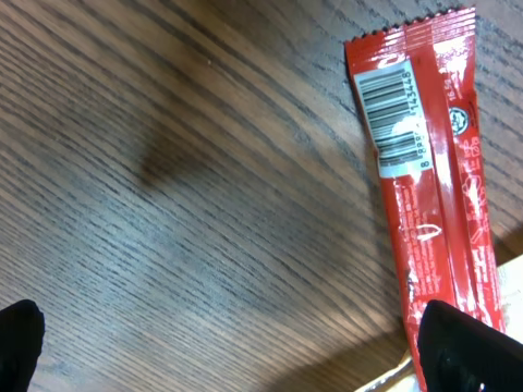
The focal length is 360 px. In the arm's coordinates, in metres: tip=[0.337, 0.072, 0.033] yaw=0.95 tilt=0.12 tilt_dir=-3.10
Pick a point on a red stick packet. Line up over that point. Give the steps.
Red stick packet: at (412, 61)
Going straight down, the gripper lands at: (232, 247)
Error right in the picture ≈ 0.051 m
Error up in the picture ≈ 0.066 m
Picture right, in the arm's axes = (cos(yaw), sin(yaw)) = (cos(0.95), sin(0.95)) = (0.582, 0.813)
Picture up, in the arm's axes = (-sin(yaw), cos(yaw)) = (-0.813, 0.582)
Move = error right × picture right + error up × picture up = 0.051 × (0.582, 0.813) + 0.066 × (-0.813, 0.582) = (-0.024, 0.080) m
Goal = tip + move = (0.337, 0.072) + (-0.024, 0.080) = (0.313, 0.152) m
Length of the move = √((-0.024)² + 0.080²) = 0.084 m
Already lined up (within 0.02 m)? 0.084 ≥ 0.02, so no
